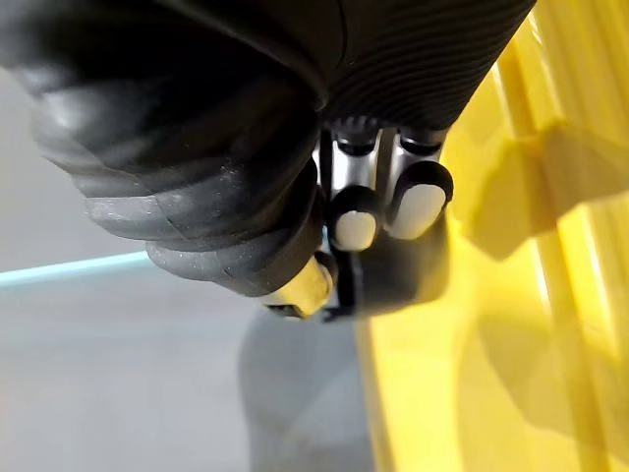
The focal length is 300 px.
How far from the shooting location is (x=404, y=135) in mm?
108

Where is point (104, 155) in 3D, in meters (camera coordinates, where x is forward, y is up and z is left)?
(0.050, 0.016, 0.034)

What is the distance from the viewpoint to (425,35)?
67 millimetres

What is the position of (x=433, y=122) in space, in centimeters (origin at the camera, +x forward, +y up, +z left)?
(9.9, 4.2, -4.3)

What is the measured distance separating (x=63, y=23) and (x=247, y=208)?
4.0 centimetres

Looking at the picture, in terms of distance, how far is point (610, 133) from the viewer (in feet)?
0.504

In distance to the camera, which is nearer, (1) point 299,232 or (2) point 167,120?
(2) point 167,120

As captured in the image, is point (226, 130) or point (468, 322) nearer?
point (226, 130)

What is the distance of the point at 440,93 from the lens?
0.285 feet

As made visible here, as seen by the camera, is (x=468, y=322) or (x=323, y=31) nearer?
(x=323, y=31)

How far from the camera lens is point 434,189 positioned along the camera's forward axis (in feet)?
0.365

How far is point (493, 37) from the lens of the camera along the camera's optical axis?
2.82 inches

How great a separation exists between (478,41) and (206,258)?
0.085 m

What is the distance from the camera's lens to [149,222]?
0.214ft

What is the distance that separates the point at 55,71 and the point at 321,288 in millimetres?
93

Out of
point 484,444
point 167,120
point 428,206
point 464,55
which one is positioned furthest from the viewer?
point 484,444

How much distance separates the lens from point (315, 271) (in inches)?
4.20

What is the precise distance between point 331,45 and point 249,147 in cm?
2.8

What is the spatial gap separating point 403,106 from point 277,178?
2.05 inches

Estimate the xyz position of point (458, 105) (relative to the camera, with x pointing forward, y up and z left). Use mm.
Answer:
(94, 45, -48)

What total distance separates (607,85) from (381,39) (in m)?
0.173

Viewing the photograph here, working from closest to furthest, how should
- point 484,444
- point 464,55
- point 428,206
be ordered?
1. point 464,55
2. point 428,206
3. point 484,444

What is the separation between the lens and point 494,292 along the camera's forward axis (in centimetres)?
20.3
